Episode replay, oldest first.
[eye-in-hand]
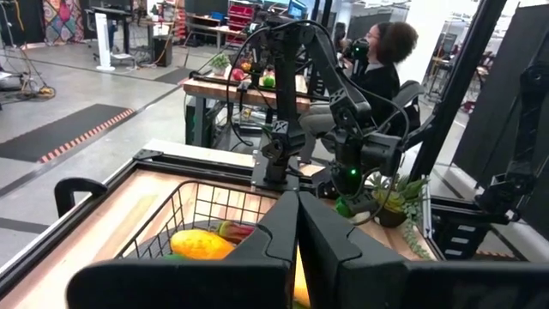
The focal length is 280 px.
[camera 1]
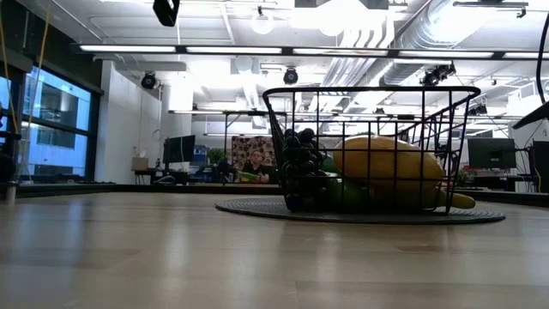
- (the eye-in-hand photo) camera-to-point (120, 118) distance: 10.2 ft
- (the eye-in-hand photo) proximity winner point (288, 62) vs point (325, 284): Point (325, 284)
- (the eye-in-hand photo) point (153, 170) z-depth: 2.4 ft
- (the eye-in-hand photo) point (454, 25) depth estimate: 14.3 ft
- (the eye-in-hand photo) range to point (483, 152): 8.8 ft
